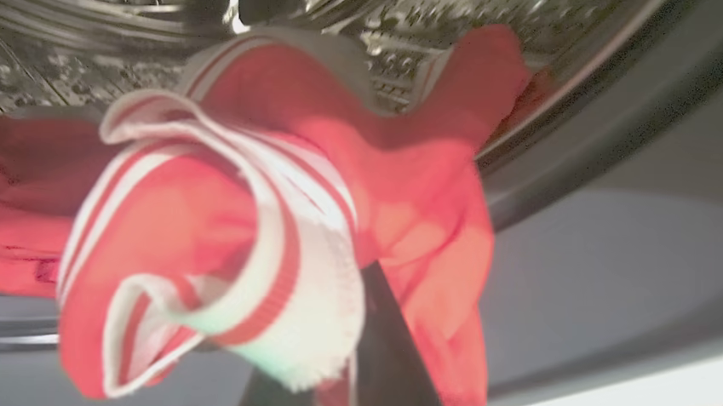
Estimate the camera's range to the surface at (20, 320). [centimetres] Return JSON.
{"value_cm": 15.4}

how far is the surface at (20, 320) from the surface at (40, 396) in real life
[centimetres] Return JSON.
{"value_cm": 3.1}

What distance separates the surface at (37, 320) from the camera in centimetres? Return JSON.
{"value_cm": 15.5}

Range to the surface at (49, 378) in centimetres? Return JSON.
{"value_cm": 14.6}

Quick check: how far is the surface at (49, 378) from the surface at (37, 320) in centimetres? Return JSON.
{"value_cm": 2.4}

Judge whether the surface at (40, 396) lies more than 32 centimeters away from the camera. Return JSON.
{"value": false}

